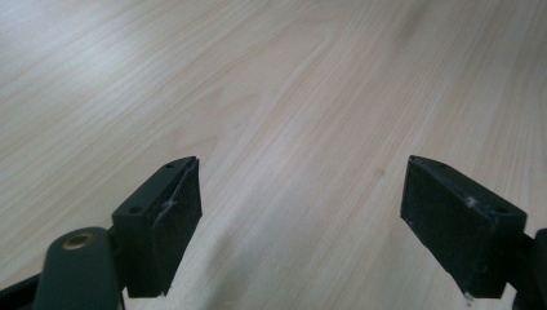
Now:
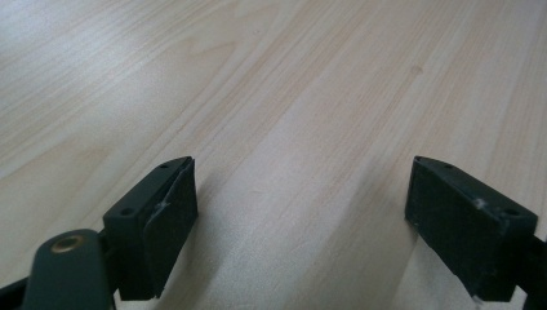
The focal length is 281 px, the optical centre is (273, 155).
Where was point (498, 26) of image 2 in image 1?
[458, 123]
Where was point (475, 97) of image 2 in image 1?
hidden
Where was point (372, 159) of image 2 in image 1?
[333, 268]
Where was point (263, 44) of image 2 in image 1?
[243, 139]
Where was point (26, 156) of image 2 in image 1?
[21, 260]
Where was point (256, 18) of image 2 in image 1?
[238, 109]
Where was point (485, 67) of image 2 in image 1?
hidden
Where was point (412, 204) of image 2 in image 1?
on the gripper
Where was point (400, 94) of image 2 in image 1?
[364, 199]
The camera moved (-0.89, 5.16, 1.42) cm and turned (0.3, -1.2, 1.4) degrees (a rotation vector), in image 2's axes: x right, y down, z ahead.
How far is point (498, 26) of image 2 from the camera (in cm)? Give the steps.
In image 1: (458, 123)
Lens distortion: small
Corrected for the turn = (458, 123) rotated by (-0.3, 1.2, -1.4) degrees = (466, 119)
Shift in y = 119 - 26 = 93 px
Pixels from centre = 119 - 155 = -36 px
Depth = (focal length * move down - pixels from centre * move ahead) / shift = (281 * 5.16 - (-36) * 1.42) / 93 = (1449.96 - (-51.12)) / 93 = 1501.08 / 93 = 16.1 cm
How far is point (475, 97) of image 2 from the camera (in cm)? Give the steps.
In image 1: hidden, so can't triangulate
Depth by eye ≈ 13.2 cm
